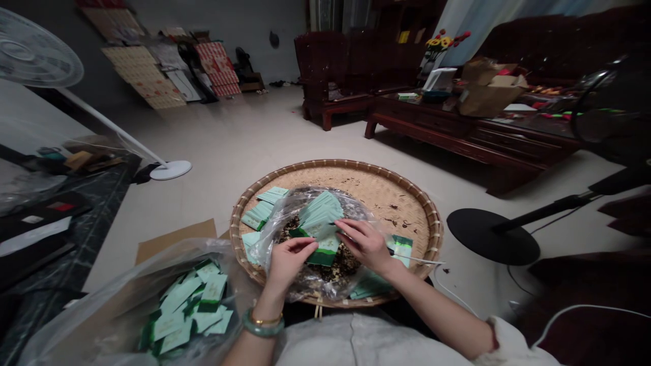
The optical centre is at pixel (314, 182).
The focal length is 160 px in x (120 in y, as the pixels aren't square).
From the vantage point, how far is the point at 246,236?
0.539 metres

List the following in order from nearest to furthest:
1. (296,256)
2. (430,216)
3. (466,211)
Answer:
(296,256), (430,216), (466,211)

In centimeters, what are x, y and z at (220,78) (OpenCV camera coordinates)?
(-222.7, -330.0, 377.5)

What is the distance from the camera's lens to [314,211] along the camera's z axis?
1.461 feet

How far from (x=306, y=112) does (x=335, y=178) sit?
2.001 meters

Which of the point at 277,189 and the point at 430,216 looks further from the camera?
the point at 277,189

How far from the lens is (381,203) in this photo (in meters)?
0.613

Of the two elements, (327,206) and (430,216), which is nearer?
(327,206)

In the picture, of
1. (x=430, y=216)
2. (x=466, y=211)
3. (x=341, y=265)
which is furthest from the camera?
(x=466, y=211)

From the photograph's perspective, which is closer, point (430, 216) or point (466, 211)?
point (430, 216)

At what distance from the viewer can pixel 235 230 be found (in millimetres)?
519

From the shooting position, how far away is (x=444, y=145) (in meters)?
1.230

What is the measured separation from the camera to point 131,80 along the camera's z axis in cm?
280.7

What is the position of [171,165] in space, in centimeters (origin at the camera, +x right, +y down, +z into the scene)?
(-138.3, -21.8, 153.4)

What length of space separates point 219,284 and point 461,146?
1.709m

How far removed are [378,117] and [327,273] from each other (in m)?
1.718

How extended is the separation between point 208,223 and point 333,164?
67.6 cm

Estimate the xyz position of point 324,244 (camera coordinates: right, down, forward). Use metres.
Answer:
(0.021, 0.168, 0.327)

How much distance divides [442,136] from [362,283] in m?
1.403

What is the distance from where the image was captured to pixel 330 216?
42.9 centimetres

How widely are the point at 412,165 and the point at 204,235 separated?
69.20 inches

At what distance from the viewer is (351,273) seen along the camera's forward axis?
378mm

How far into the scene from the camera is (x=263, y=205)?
0.618 meters
